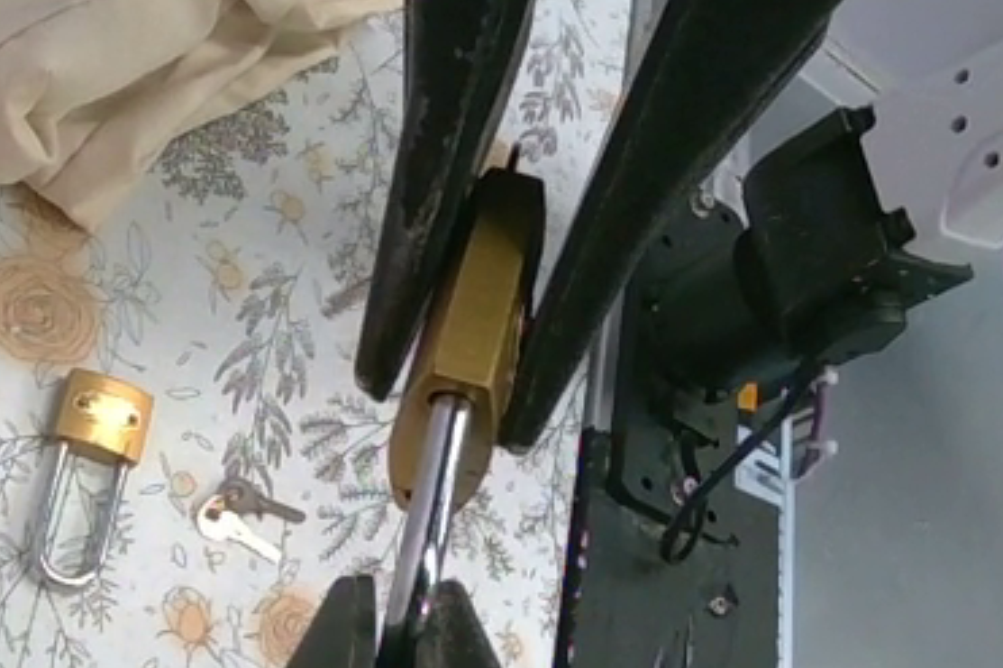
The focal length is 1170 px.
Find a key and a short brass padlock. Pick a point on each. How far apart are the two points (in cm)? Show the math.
Key: at (223, 528), depth ≈ 41.1 cm
Short brass padlock: at (104, 407), depth ≈ 38.9 cm
Gap across the image ≈ 5.6 cm
Depth gap = 41.1 - 38.9 = 2.2 cm
Straight-line distance = sqrt(gap across the image^2 + depth gap^2) = sqrt(5.6^2 + 2.2^2) = 6.0 cm
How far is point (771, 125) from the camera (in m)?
0.699
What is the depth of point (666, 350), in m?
0.549
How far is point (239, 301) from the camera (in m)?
0.448
